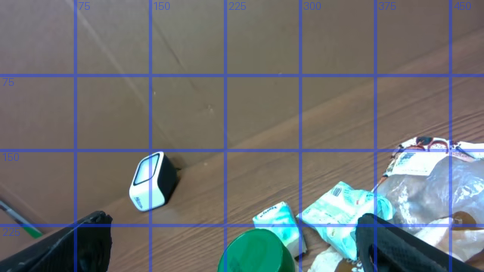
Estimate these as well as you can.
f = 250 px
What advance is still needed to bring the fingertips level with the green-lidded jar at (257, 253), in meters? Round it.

Approximately 0.08 metres.

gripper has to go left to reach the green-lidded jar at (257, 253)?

No.

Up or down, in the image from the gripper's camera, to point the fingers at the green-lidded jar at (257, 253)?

Down.

